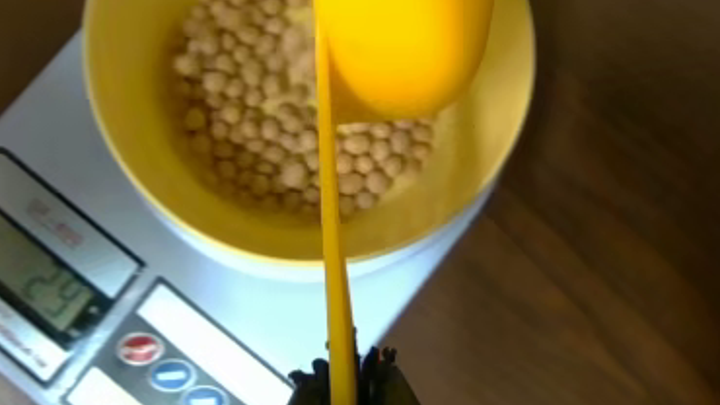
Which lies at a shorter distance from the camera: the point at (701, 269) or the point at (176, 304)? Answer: The point at (176, 304)
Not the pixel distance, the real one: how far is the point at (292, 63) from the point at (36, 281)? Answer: 11.6 centimeters
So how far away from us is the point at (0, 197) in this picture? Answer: 21.2 centimeters
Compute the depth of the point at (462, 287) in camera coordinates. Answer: 24.8 centimeters
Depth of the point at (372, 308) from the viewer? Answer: 22.0 centimeters
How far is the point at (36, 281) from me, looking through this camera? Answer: 21.3 centimeters
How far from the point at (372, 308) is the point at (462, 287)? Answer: 4.5 centimeters
